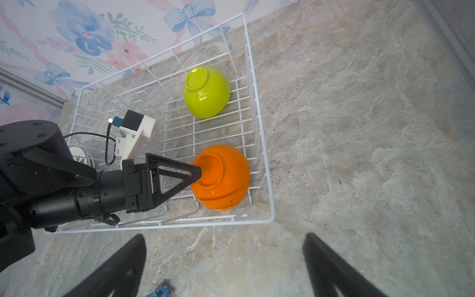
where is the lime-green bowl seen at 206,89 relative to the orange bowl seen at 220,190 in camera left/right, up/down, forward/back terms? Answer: Left: 2.9cm / up: 17.0cm / forward: 7.9cm
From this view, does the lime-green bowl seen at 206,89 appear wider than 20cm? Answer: Nope
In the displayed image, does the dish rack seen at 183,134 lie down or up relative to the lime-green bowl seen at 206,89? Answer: Down
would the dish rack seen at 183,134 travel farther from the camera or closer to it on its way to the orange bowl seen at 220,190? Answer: Closer
